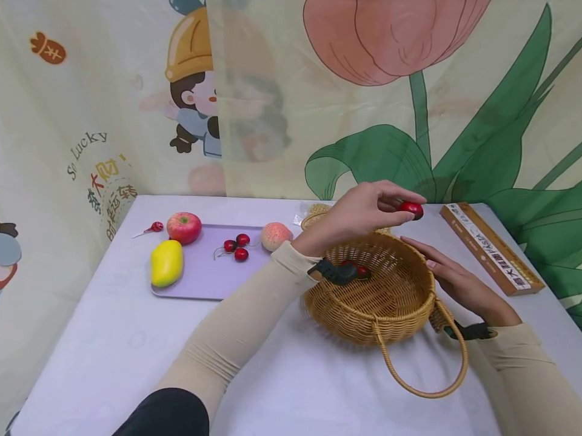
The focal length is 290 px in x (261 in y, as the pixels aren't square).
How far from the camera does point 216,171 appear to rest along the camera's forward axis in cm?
74.3

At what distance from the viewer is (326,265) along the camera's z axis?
1.314 feet

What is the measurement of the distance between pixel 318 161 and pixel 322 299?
0.390 m

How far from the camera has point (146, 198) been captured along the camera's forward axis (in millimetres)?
761

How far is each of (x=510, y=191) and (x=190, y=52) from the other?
845 mm

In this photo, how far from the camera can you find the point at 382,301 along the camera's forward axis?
60.7 cm

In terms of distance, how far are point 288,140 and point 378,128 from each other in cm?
20.0

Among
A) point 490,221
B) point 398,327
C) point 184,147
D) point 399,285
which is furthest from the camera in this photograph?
point 490,221

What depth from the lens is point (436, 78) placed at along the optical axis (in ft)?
1.865

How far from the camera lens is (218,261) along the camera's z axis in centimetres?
64.1

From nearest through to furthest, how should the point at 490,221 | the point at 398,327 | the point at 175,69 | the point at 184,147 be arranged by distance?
the point at 398,327 < the point at 175,69 < the point at 184,147 < the point at 490,221

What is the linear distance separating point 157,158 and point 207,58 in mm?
302

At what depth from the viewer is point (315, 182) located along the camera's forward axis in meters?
0.765

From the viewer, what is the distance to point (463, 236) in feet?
2.450

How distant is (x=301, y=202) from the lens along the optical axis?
30.80 inches

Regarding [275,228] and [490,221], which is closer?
[275,228]

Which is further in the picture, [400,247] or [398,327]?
[400,247]

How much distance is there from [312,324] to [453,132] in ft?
1.797

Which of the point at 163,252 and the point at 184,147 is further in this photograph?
the point at 184,147

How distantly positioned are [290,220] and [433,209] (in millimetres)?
398

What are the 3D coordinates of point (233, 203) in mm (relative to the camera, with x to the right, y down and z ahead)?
(-163, -45, 789)

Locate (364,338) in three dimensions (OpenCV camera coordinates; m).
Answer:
(0.117, 0.215, 0.467)

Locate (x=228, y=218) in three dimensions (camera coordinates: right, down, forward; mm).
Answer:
(-160, 3, 714)
